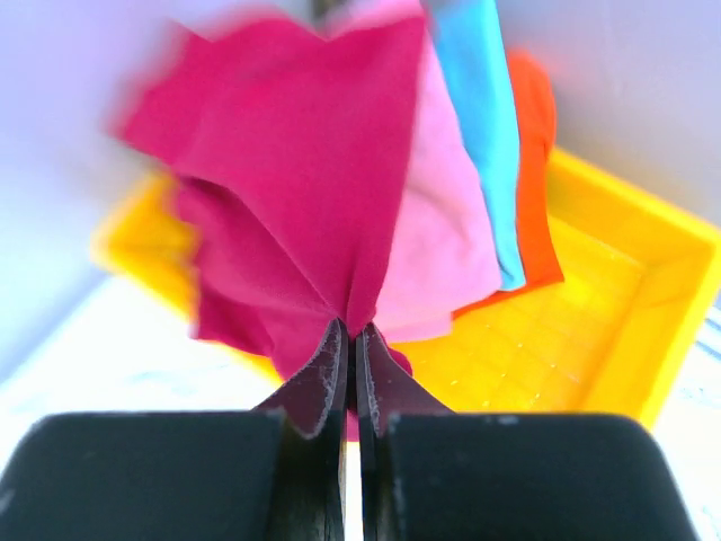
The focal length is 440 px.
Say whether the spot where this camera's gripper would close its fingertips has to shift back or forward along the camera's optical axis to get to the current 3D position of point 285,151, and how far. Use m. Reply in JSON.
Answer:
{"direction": "forward", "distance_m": 0.042}

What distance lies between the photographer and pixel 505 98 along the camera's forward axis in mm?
289

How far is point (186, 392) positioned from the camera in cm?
34.5

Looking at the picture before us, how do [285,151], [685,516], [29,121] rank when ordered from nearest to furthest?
[685,516] < [285,151] < [29,121]

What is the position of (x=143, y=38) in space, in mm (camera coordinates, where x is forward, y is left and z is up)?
(276, 136, 147)

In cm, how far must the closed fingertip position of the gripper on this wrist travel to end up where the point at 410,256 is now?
16.8

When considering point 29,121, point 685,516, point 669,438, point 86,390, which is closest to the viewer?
point 685,516

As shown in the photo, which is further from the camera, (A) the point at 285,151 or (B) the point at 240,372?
(B) the point at 240,372

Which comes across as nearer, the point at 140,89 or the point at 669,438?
the point at 140,89

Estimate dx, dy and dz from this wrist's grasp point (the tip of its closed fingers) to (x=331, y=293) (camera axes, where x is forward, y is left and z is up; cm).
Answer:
(-0.2, 0.7, 1.3)

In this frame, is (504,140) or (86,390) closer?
(504,140)

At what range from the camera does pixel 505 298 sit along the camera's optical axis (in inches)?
13.70

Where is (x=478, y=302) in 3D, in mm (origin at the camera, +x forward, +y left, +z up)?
(343, -93, -24)

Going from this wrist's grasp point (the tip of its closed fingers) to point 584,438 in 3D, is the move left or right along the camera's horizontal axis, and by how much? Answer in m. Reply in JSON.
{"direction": "right", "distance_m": 0.019}

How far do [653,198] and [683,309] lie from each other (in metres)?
0.080

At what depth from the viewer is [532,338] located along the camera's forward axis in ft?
1.117

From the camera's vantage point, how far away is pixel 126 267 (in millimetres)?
312

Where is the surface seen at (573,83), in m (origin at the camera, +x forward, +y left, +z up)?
(0.297, -0.147, 0.128)

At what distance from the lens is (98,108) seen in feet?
0.917

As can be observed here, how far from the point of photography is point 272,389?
342 mm

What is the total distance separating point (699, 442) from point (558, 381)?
0.103m

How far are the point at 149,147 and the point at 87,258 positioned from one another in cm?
12.8

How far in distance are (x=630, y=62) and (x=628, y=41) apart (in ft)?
0.044

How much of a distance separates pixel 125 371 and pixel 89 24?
0.814 feet

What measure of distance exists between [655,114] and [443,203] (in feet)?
0.465

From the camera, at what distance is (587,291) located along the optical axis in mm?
349

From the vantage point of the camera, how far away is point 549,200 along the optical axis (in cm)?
35.5
